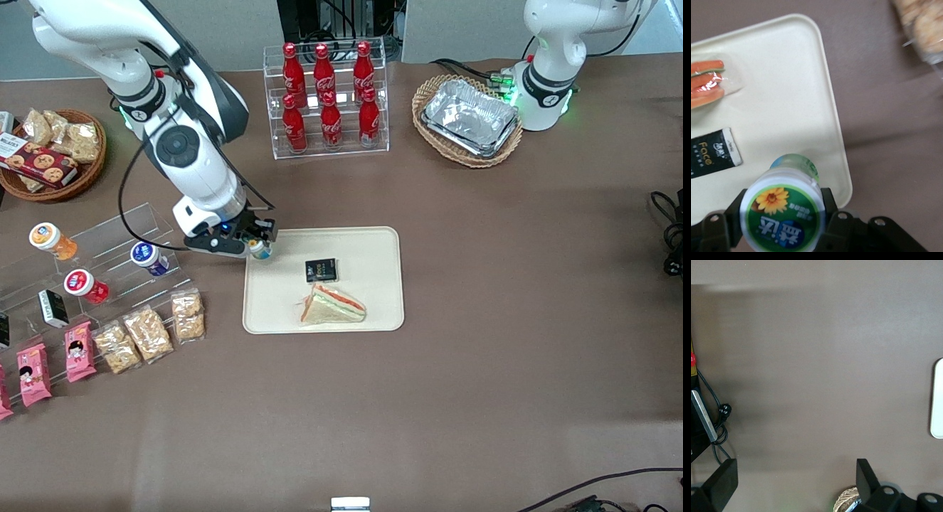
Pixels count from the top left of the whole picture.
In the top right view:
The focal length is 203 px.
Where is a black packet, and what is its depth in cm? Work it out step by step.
Pixel: (709, 153)
Endpoints: (703, 135), (715, 172)
Span in pixels = √((715 − 703)² + (172 − 135)²) = 39 px
True span ≈ 5.1 cm
Distance = focal length × true span / span in pixels = 203 × 5.1 / 39 = 26.5 cm
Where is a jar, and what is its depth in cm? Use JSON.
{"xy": [784, 210], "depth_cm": 12.3}
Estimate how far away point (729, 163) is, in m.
0.272
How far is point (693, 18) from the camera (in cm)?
27.8
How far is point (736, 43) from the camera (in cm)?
27.3
